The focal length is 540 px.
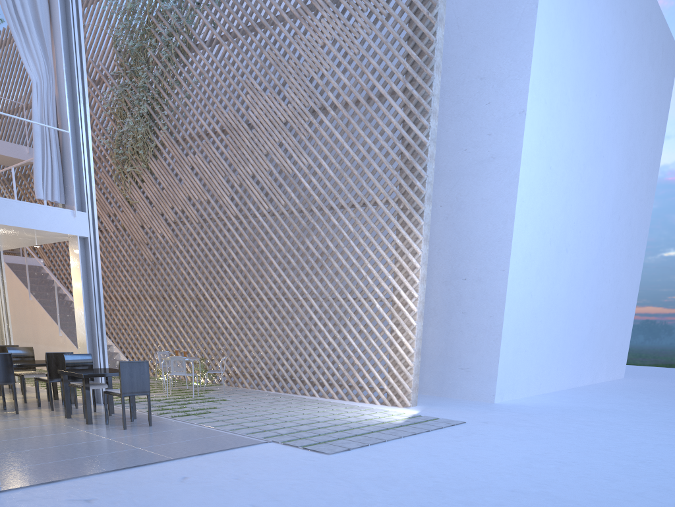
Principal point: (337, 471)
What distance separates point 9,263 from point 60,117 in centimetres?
383

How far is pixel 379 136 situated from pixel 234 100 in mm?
1664

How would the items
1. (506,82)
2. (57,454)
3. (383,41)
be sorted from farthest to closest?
1. (506,82)
2. (383,41)
3. (57,454)

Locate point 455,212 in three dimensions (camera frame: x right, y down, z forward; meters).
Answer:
(1.13, -2.47, 5.16)

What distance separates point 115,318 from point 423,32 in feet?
14.7

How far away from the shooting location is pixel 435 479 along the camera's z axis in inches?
99.3

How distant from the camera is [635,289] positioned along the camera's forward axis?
8410 millimetres

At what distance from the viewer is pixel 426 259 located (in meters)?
4.55

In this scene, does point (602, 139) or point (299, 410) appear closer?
point (299, 410)

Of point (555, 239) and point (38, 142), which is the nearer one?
point (38, 142)

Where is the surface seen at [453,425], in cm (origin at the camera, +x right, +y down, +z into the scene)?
(84, -34, 396)

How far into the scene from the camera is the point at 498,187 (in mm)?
4869

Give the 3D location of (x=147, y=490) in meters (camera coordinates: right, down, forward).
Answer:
(-0.78, 0.07, 2.22)

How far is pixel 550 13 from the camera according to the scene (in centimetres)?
460

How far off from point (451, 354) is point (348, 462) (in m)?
3.10

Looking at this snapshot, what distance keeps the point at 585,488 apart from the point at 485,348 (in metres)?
3.03

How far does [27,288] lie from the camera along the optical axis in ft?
21.9

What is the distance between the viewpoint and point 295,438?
3.26m

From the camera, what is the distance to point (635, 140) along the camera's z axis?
7.02 metres

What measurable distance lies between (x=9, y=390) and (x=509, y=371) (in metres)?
4.69

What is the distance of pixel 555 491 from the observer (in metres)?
2.40

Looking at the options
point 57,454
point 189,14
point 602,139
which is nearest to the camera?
point 57,454

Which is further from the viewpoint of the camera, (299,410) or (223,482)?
(299,410)
